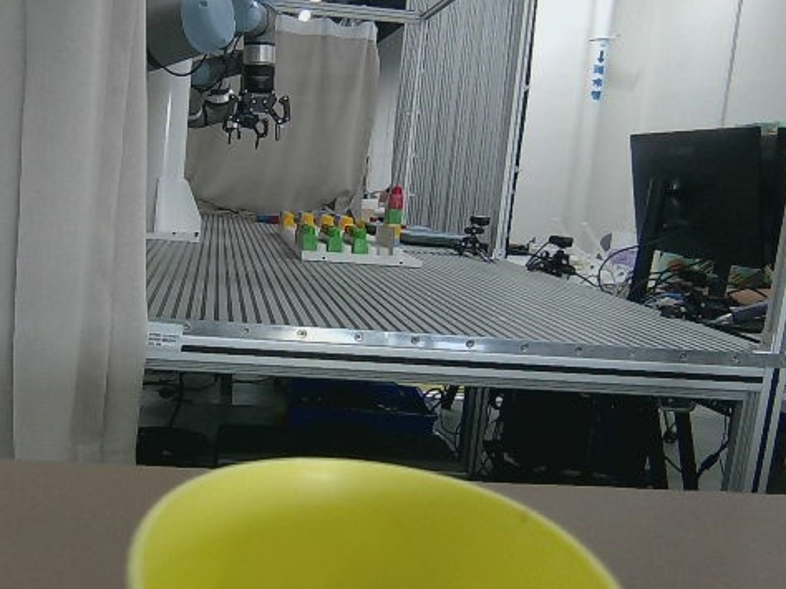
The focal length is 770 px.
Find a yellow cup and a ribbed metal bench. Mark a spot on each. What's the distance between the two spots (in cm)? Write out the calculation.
Yellow cup: pixel (387, 579), depth ≈ 14.6 cm
Ribbed metal bench: pixel (412, 304), depth ≈ 134.8 cm
Offset in the image plane ≈ 21.4 cm
Depth offset = 134.8 - 14.6 = 120.2 cm
Total distance = √(offset in the image plane² + depth offset²) = √(21.4² + 120.2²) = 122.1 cm
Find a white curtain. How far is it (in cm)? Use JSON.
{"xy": [22, 171], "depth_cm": 94.8}
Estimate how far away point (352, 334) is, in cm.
108.0
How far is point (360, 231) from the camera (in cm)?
189.3
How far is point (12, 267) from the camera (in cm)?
96.9
